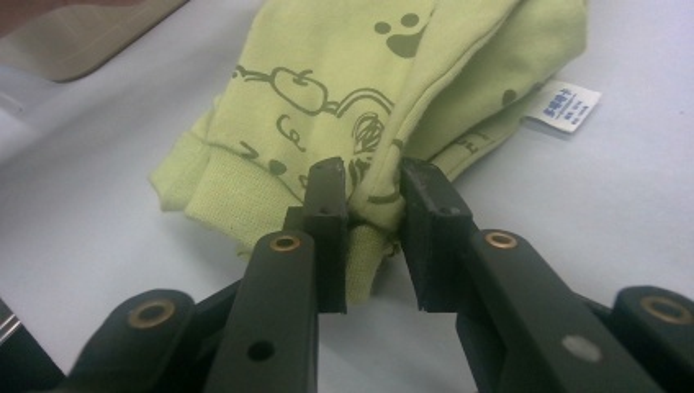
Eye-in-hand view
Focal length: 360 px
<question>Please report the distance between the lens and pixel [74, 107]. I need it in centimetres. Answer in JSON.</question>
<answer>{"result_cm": 24.4}</answer>
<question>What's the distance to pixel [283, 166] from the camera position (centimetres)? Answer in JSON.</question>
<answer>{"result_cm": 12.3}</answer>
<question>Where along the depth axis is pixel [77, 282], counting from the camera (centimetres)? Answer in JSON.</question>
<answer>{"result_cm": 15.4}</answer>
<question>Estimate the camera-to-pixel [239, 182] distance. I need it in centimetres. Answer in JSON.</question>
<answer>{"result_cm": 12.0}</answer>
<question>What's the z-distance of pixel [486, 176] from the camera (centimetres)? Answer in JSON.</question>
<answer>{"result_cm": 13.2}</answer>
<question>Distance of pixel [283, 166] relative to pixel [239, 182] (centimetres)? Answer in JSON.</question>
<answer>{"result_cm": 1.6}</answer>
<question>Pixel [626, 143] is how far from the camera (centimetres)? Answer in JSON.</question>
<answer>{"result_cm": 12.6}</answer>
